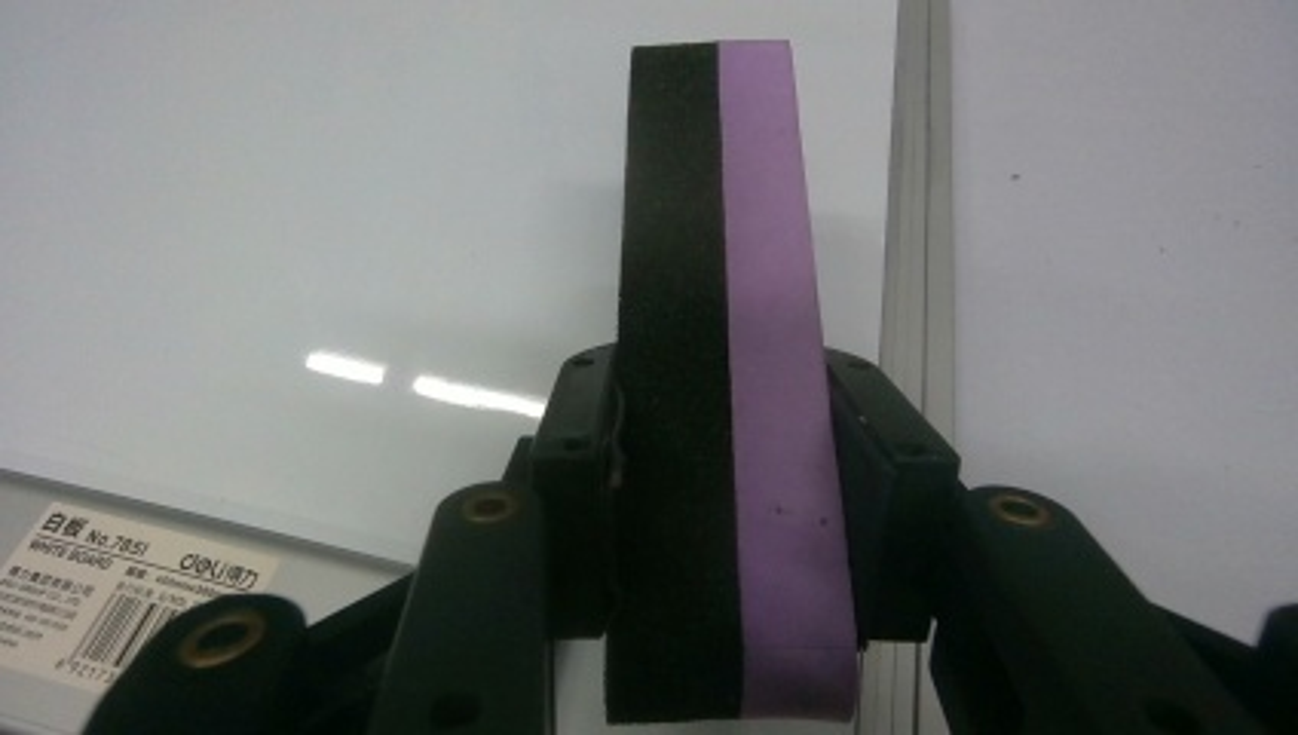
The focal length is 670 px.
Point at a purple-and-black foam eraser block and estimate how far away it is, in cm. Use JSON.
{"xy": [733, 626], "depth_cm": 7.7}
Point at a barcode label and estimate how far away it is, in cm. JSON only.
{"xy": [133, 620], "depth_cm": 13.2}
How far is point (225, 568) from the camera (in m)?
0.136
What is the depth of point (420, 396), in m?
0.166
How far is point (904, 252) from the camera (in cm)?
18.2
